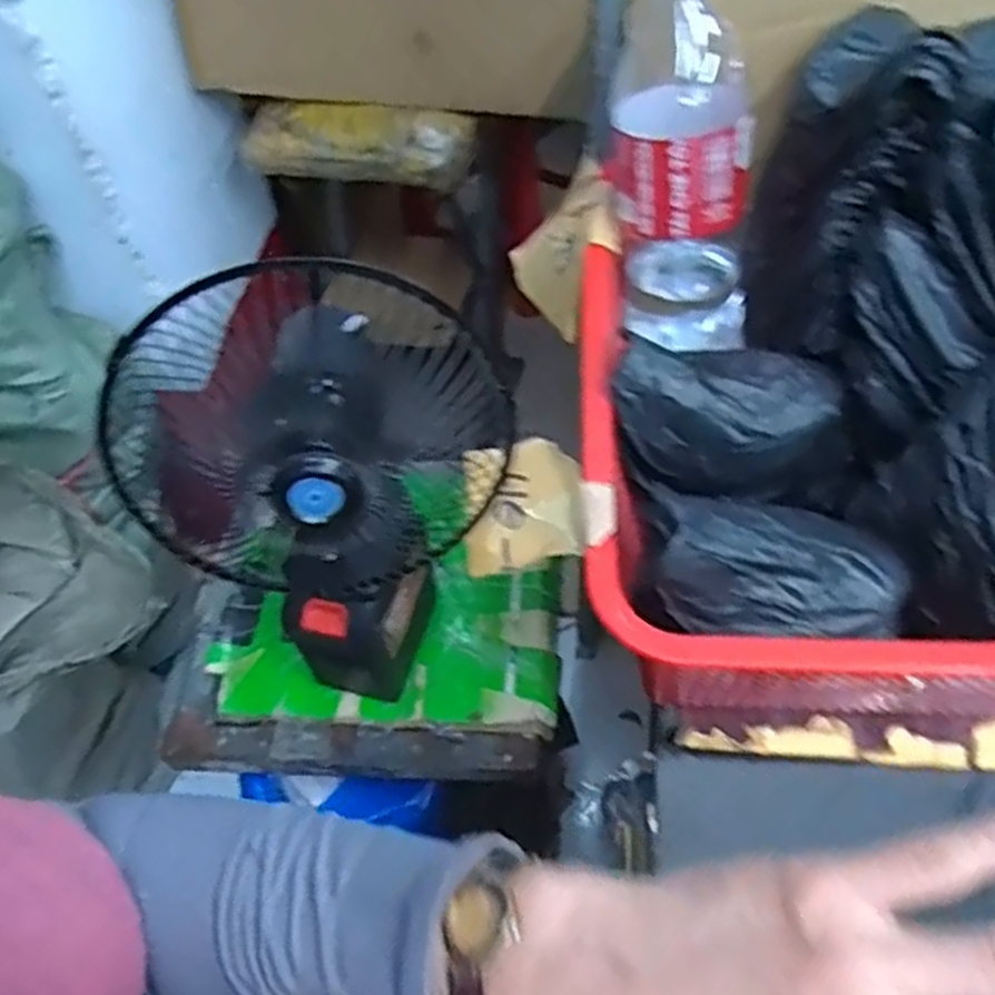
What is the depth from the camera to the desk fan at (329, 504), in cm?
55.0
